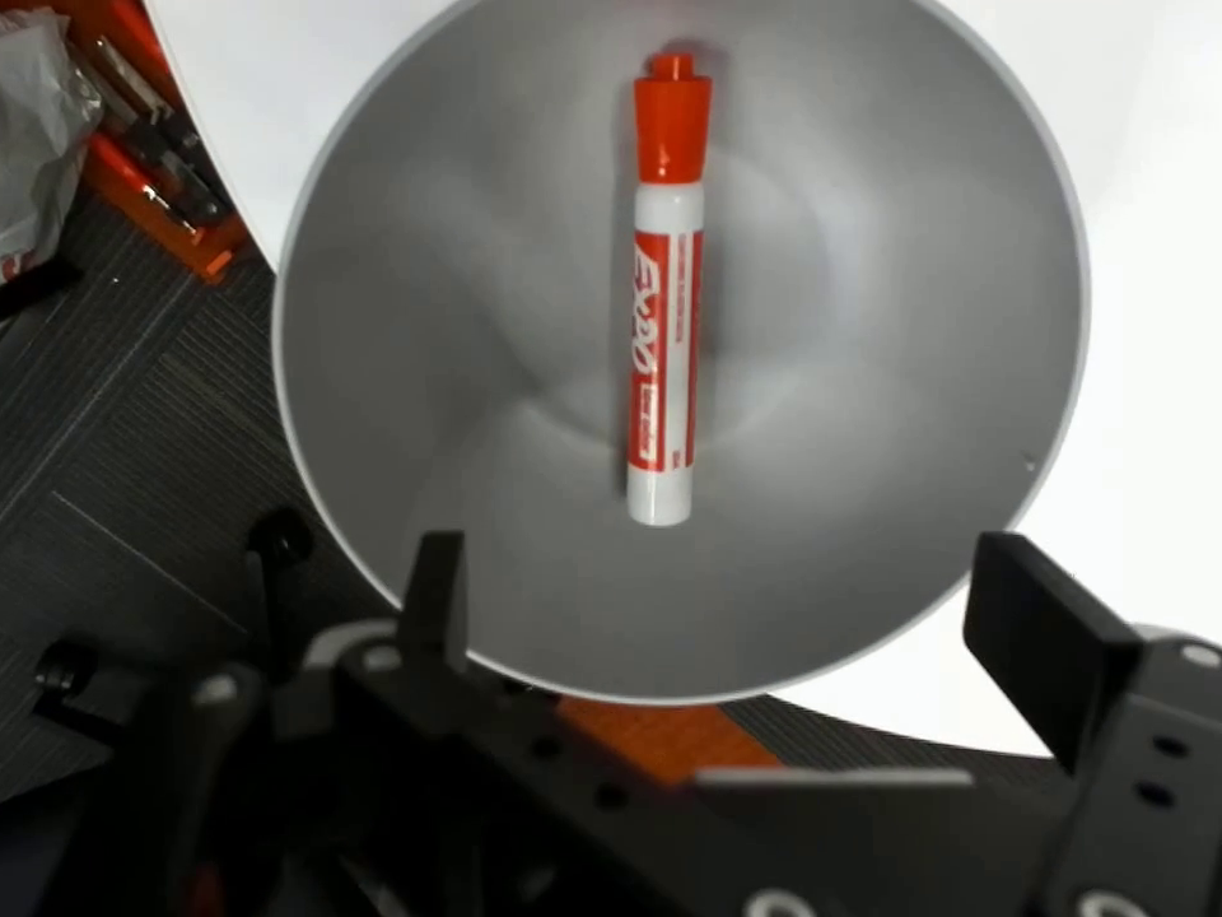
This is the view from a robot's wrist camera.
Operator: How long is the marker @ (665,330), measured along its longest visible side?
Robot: approximately 4.7 inches
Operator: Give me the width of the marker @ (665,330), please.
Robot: approximately 0.6 inches
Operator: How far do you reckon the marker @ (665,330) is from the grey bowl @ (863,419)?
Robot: approximately 2.5 inches
